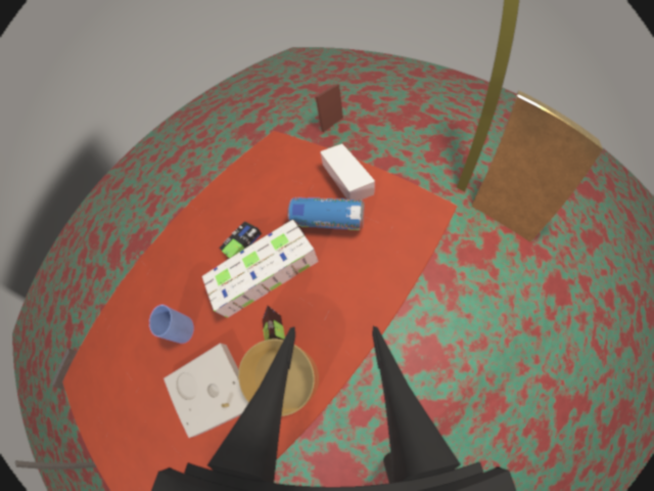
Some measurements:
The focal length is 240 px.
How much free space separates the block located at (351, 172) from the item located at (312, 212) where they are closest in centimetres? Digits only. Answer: 1.8
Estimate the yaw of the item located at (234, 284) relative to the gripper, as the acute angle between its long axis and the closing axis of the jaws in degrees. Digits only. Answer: 33
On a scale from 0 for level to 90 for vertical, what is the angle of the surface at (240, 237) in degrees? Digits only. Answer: 18
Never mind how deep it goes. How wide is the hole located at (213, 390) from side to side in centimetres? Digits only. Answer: 2.4
